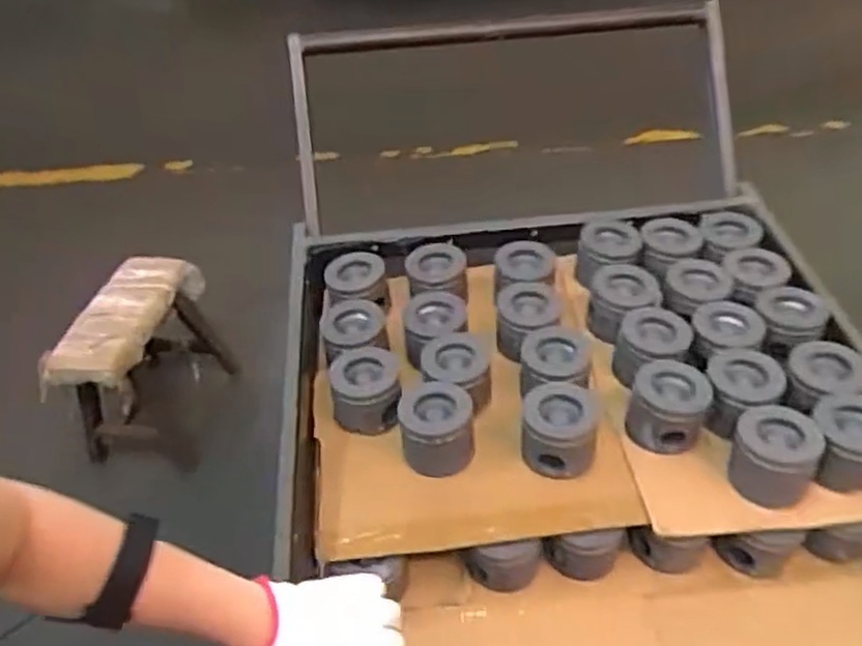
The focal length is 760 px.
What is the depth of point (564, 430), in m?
0.879
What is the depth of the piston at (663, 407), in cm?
93.9
